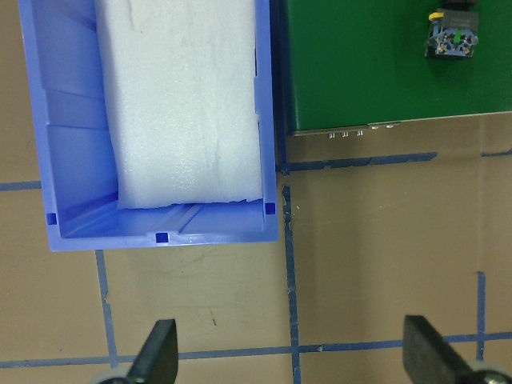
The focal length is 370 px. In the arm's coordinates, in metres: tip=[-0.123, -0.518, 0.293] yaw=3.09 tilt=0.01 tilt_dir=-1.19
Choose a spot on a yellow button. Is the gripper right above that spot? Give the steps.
Yellow button: pixel (452, 36)
Going straight down, the gripper lands at: (275, 240)
Error right in the picture: about 0.171 m
Error up in the picture: about 0.183 m
Picture right, in the arm's axes = (cos(yaw), sin(yaw)) = (cos(3.09), sin(3.09)) = (-0.999, 0.052)
Picture up, in the arm's axes = (-sin(yaw), cos(yaw)) = (-0.052, -0.999)
Move = error right * picture right + error up * picture up = 0.171 * (-0.999, 0.052) + 0.183 * (-0.052, -0.999) = (-0.180, -0.174) m
New position = tip + move = (-0.123, -0.518) + (-0.180, -0.174) = (-0.303, -0.692) m
Length of the move = sqrt((-0.180)^2 + (-0.174)^2) = 0.250 m
Lined up (within 0.02 m)? 0.250 >= 0.02, so no
